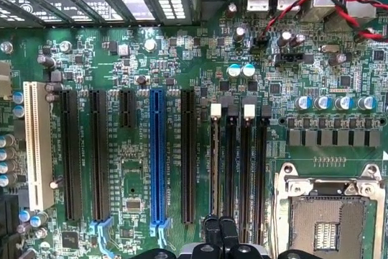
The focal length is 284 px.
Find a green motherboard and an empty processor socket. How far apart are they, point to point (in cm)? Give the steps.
Green motherboard: pixel (137, 173), depth ~ 19.9 cm
Empty processor socket: pixel (328, 231), depth ~ 19.5 cm
Difference in the image plane ~ 13.9 cm
Depth difference = 19.9 - 19.5 = 0.4 cm
Straight-line distance = sqrt(difference in the image plane**2 + depth difference**2) = sqrt(13.9**2 + 0.4**2) = 13.9 cm
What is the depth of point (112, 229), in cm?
20.4
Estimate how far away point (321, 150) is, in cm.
19.1
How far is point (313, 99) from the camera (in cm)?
18.8
